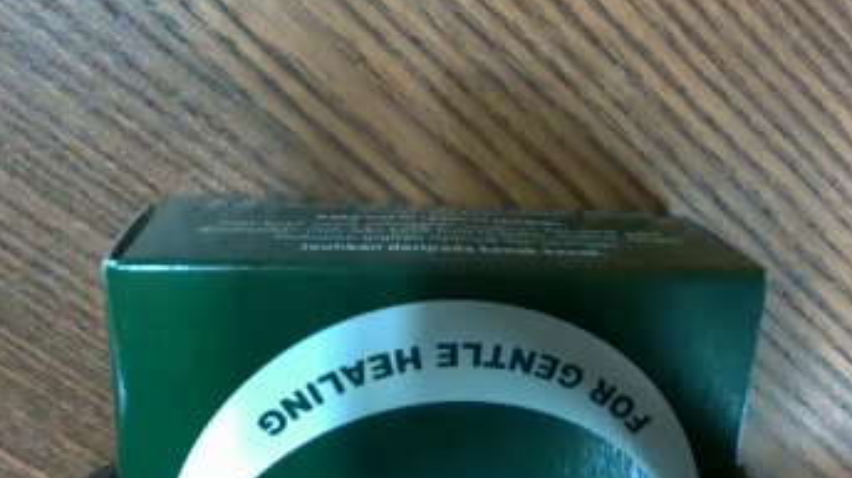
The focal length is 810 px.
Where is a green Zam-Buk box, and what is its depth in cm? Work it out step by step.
Location: (429, 382)
Endpoints: (120, 432), (736, 432)
Apparent span = 736 − 120 = 616 px
Real span ≈ 6.1 cm
Distance = focal length × real span ÷ apparent span = 810 × 6.1 ÷ 616 = 8.0 cm
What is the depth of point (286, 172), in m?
0.096
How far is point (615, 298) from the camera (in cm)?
7.7
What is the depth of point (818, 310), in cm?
10.9
